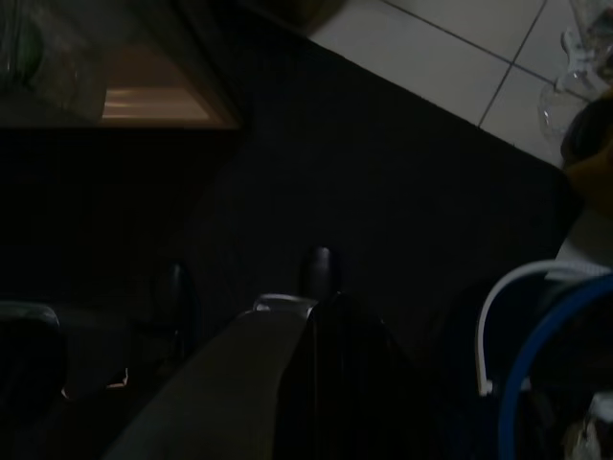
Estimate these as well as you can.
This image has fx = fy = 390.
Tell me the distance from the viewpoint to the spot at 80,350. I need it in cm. 39.7 cm
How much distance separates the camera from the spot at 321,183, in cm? 64.1 cm
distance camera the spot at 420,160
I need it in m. 0.639 m
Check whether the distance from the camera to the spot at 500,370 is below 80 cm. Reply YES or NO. YES
